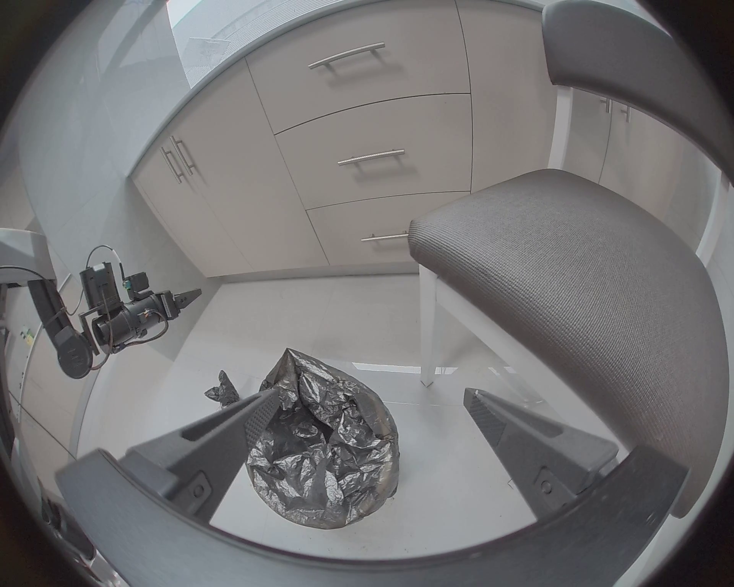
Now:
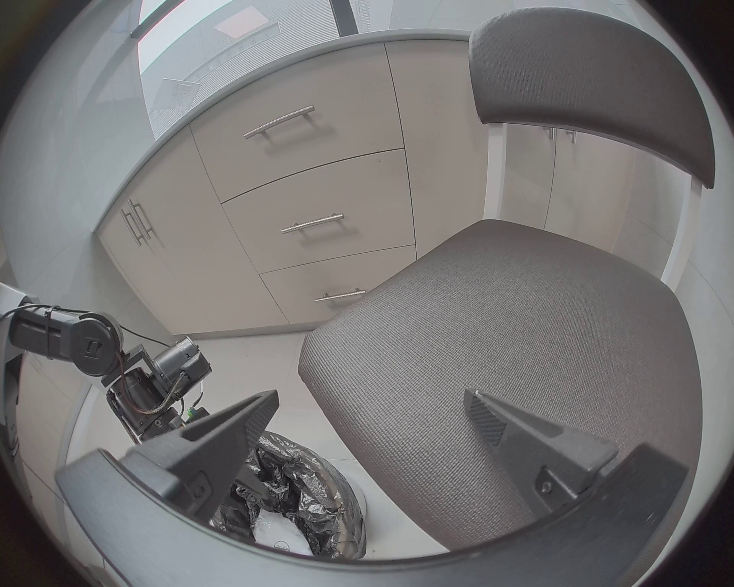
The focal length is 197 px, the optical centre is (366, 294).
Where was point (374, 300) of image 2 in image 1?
[464, 202]
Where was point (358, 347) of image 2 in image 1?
[462, 228]
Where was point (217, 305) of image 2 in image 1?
[257, 244]
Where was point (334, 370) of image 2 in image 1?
[442, 244]
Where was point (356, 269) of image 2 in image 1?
[408, 210]
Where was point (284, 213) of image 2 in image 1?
[341, 145]
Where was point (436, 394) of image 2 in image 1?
[547, 263]
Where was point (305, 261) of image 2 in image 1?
[356, 198]
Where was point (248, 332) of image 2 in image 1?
[284, 275]
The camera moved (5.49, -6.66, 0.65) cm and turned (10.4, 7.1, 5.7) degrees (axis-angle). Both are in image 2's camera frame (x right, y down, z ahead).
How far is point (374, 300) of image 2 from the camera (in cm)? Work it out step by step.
In image 1: (464, 202)
Lens distortion: too large to triangulate
Depth by eye ≈ 17.9 cm
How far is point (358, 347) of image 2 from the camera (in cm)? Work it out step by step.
In image 1: (462, 228)
Lens distortion: too large to triangulate
Depth by eye ≈ 13.9 cm
